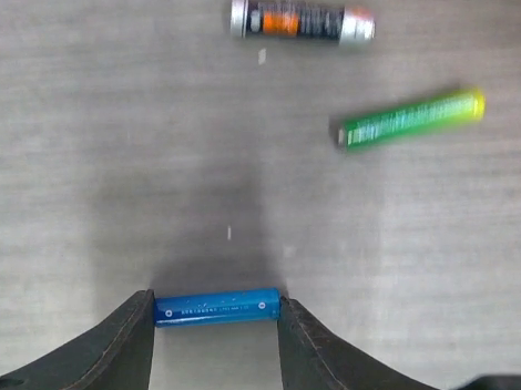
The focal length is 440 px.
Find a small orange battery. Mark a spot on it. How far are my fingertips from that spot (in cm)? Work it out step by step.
Where the fingertips would meet: at (216, 307), depth ≈ 14.9 cm
Small orange battery: at (297, 19), depth ≈ 12.9 cm
Forward = object depth - fingertip depth = 12.9 - 14.9 = -2.0 cm
Right of the fingertips ≈ 2.5 cm
Down from the fingertips ≈ -8.8 cm
Straight-line distance = sqrt(forward^2 + right^2 + down^2) = sqrt((-2.0)^2 + 2.5^2 + (-8.8)^2) = 9.4 cm
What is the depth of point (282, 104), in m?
0.140
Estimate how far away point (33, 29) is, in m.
0.137
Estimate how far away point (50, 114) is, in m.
0.142
